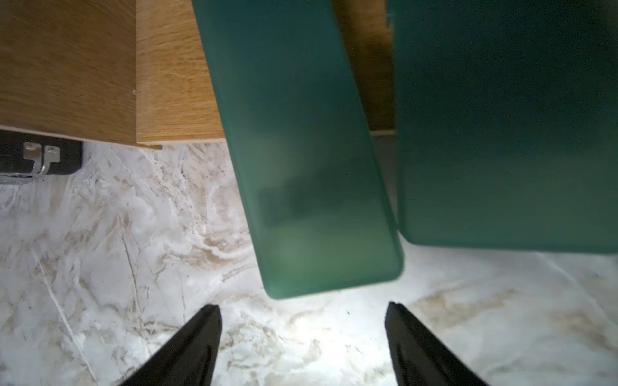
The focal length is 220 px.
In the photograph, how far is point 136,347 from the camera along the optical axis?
0.707 feet

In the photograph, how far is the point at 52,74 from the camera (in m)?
0.13

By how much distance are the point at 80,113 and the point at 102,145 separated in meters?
0.10

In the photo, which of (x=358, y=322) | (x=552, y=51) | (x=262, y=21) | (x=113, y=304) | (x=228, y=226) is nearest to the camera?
(x=552, y=51)

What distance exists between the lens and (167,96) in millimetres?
163

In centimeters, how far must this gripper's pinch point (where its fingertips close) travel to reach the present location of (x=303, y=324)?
7.0

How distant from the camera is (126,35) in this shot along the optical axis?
0.17 m

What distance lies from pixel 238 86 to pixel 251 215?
0.06 metres

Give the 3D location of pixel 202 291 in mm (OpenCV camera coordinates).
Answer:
(-87, 79, 185)

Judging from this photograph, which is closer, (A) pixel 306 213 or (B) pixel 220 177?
(A) pixel 306 213

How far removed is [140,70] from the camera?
0.17 m

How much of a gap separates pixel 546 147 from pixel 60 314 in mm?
451

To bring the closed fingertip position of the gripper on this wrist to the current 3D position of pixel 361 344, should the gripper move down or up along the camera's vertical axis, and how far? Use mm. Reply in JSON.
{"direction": "down", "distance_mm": 42}

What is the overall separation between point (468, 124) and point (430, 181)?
24 millimetres

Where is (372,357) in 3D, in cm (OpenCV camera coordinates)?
(4.3, 9.8, 13.8)

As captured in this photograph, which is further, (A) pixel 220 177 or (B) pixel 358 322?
(A) pixel 220 177

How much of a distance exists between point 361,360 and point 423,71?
15.8 cm

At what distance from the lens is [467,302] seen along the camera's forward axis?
0.12m

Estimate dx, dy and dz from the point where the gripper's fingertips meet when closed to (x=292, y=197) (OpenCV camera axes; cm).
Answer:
(-0.6, -4.8, 0.4)

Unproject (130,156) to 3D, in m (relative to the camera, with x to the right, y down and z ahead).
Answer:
(-0.170, -0.032, 0.212)

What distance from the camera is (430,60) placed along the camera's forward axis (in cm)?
8.8

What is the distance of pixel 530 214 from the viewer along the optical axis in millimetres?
79

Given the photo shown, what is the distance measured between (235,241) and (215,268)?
0.099ft

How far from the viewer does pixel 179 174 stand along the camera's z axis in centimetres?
19.0

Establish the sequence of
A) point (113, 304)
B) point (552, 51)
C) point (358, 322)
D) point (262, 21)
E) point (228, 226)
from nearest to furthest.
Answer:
point (552, 51)
point (262, 21)
point (358, 322)
point (228, 226)
point (113, 304)

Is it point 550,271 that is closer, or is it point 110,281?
point 550,271

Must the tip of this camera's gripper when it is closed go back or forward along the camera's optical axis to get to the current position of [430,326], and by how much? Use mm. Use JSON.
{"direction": "forward", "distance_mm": 32}
